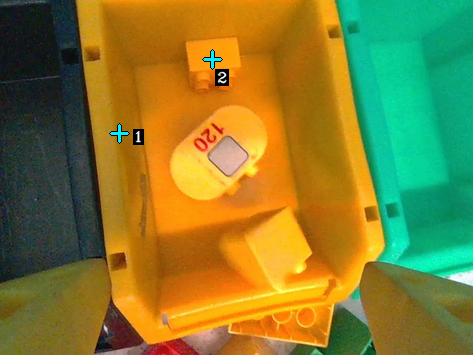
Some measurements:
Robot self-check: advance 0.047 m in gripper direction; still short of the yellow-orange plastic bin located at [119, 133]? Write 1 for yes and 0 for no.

1

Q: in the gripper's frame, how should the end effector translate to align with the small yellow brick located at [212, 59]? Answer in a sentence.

The sideways and vertical offset from the gripper's axis to the small yellow brick located at [212, 59] is 0.014 m to the left and 0.044 m up.

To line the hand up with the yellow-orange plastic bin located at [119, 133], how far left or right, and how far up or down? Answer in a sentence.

To aim the arm at the yellow-orange plastic bin located at [119, 133], jog it 0.052 m to the left and 0.023 m up.

